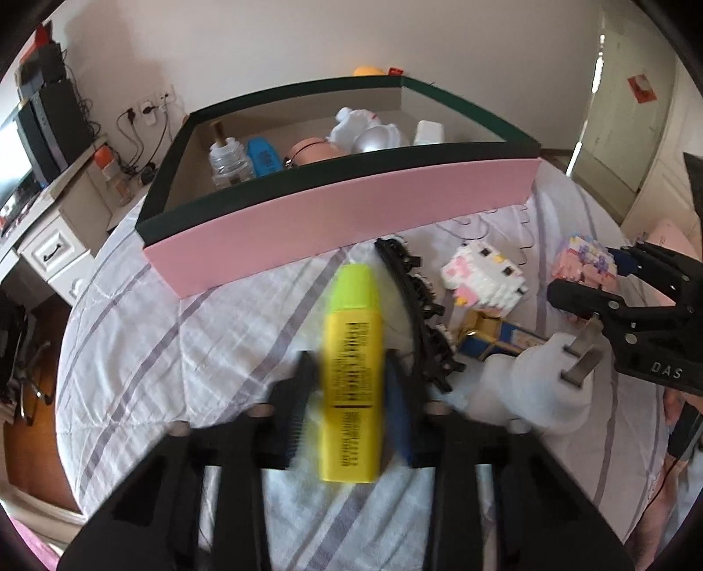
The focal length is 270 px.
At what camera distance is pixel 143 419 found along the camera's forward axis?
0.323 ft

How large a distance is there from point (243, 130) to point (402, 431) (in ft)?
1.095

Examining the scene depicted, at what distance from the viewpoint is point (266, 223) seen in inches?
5.12

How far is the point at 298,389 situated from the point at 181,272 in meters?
0.098

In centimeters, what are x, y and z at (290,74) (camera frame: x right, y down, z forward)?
(-23.4, -92.5, 87.5)

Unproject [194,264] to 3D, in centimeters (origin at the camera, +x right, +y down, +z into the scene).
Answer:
(-8.2, -1.4, 13.0)

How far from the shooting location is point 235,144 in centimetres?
14.3

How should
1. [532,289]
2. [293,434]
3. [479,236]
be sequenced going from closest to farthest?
1. [293,434]
2. [532,289]
3. [479,236]

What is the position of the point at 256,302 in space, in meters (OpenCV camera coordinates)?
(-0.047, 0.007, 0.140)

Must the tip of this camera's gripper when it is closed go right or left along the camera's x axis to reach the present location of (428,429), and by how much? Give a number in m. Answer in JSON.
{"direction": "right", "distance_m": 0.024}

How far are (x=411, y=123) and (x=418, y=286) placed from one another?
0.256 m

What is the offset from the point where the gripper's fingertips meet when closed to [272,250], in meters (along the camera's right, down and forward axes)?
(-0.040, -0.056, 0.014)

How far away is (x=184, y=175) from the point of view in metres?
0.178

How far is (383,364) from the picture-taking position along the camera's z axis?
107mm

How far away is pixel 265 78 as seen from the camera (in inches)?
33.55

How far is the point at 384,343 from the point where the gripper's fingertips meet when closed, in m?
0.022

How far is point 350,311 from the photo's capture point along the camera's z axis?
0.118m

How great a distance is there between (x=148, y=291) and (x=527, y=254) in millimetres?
257

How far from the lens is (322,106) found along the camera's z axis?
0.280 meters

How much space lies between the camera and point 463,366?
0.107 meters

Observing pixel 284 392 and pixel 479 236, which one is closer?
pixel 284 392

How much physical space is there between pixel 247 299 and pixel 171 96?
119.1 cm

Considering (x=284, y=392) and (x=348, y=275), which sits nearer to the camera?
(x=284, y=392)

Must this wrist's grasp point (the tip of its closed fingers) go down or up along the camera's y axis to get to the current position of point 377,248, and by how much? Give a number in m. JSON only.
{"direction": "up", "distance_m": 0.058}

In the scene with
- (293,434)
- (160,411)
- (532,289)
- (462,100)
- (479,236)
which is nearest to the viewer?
(293,434)

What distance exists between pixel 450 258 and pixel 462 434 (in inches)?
4.42
